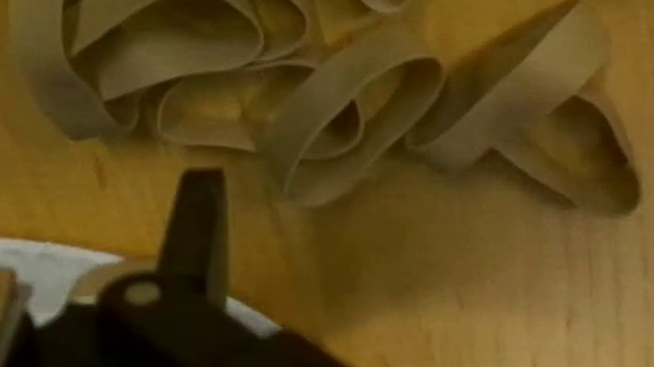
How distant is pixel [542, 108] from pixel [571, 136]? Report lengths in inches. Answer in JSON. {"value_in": 0.6}
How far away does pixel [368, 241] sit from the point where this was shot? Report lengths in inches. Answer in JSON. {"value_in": 9.9}
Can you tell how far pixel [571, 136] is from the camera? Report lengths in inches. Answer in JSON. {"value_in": 9.1}
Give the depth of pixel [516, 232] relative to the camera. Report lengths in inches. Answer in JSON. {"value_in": 9.8}
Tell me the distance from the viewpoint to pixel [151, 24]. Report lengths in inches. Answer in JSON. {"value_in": 8.3}
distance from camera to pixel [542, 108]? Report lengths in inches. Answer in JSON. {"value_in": 8.6}
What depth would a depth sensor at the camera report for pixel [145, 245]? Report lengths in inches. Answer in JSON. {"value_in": 10.1}
